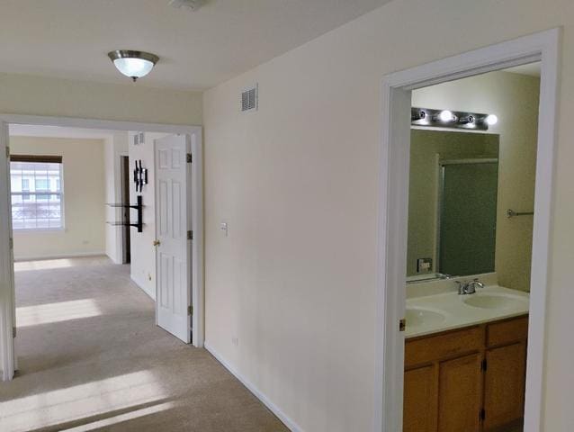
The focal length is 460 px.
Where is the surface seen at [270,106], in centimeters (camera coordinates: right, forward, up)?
(-12, 320, 76)

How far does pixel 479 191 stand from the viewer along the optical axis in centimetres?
345

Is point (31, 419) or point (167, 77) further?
point (167, 77)

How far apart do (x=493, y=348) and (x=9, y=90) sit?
396 cm

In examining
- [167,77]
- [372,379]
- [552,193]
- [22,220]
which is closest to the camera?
[552,193]

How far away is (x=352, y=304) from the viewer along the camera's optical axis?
7.98ft

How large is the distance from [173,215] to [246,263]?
1.44 meters

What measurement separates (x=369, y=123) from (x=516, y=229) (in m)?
1.96

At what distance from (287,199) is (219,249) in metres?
1.33

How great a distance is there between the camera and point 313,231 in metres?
2.74

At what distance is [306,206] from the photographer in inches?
111

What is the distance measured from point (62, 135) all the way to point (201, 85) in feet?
19.9

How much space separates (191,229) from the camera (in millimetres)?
4449

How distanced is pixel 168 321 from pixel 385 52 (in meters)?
3.77

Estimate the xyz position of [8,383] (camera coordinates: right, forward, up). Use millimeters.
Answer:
(-2232, 3689, -1345)

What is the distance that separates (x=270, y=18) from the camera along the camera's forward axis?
7.70 feet

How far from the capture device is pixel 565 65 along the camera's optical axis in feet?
4.68

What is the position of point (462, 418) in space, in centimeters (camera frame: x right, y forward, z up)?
(104, 272, -119)

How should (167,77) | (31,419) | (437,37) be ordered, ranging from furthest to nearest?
1. (167,77)
2. (31,419)
3. (437,37)

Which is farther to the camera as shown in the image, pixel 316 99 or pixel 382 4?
pixel 316 99

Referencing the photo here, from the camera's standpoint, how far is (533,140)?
3.60 metres

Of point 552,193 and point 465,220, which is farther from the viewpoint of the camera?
point 465,220

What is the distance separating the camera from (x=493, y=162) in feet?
11.3
